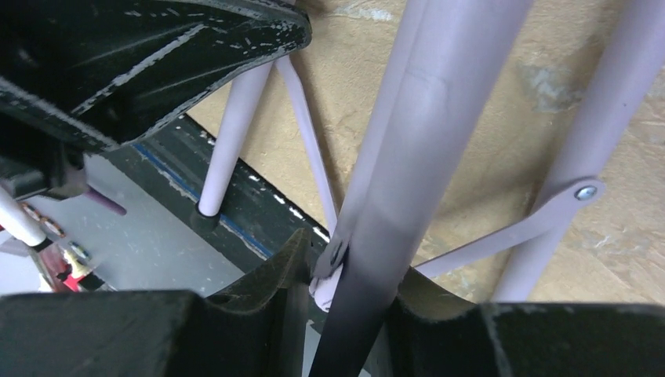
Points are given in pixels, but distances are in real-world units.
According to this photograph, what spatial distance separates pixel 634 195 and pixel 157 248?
1.252 feet

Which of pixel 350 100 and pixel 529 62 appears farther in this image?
pixel 350 100

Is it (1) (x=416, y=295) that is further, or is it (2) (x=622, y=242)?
(2) (x=622, y=242)

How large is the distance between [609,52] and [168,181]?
258 millimetres

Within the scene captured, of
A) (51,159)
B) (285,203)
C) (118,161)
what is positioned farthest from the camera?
(118,161)

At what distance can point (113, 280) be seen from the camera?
54.2 cm

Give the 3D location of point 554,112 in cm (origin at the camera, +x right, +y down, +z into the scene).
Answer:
(7.3, -2.7, 11.4)

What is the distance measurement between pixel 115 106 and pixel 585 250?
0.187 m

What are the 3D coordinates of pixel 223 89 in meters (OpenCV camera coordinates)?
(-0.061, -0.054, 0.178)

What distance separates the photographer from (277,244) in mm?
243

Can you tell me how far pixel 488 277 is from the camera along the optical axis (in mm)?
175

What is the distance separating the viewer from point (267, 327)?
6.3cm

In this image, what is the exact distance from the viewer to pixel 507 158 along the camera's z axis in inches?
5.16

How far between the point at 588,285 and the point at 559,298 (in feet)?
0.054

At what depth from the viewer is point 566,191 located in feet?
0.357

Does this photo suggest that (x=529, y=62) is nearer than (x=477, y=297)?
Yes

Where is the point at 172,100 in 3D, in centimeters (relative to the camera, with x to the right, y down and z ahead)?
(-5.9, -3.3, 11.9)

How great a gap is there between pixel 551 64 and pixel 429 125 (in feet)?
0.263

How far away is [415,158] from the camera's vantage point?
0.056 meters

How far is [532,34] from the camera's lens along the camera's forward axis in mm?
103

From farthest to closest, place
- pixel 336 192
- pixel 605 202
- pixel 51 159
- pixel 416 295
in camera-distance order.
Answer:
pixel 336 192, pixel 605 202, pixel 51 159, pixel 416 295

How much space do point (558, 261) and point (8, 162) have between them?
201mm

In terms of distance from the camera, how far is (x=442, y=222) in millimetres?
167
